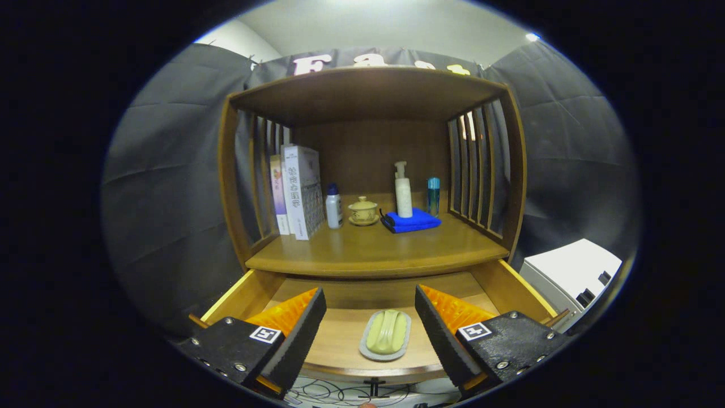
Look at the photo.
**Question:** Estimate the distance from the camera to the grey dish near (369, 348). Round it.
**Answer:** 20 cm

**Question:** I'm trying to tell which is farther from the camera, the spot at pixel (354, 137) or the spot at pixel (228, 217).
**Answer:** the spot at pixel (354, 137)

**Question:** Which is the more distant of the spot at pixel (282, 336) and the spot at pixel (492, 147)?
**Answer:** the spot at pixel (492, 147)

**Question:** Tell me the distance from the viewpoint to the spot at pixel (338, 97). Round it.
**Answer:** 33 cm

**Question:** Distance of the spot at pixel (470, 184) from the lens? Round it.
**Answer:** 44 cm

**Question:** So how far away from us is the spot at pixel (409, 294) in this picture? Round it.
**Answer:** 36 cm

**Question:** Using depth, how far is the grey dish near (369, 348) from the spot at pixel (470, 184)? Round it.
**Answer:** 48 cm

